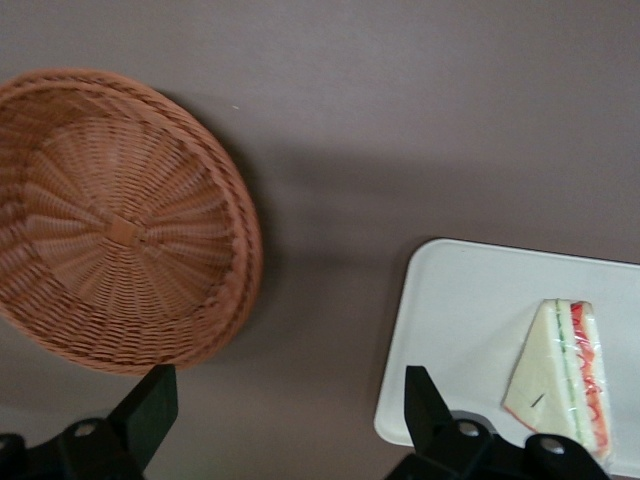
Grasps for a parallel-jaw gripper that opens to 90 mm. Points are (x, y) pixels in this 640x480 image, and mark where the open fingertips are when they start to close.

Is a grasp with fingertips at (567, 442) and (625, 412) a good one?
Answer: Yes

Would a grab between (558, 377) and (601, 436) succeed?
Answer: No

